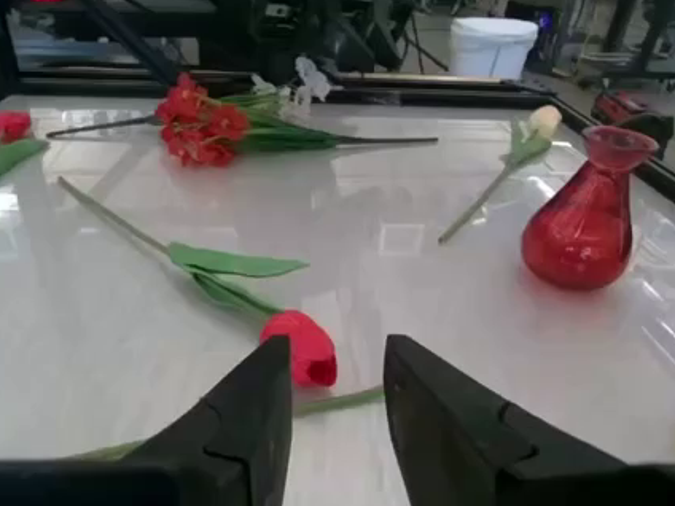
A curtain drawn sideways across the camera's view hides the red vase sooner than the leaf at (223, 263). Was it drawn from the left or right? Format: JSON
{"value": "right"}
If you're looking at the leaf in the image and want to look at the red vase next, which way do you shift your gaze, right or left? Format: JSON
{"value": "right"}
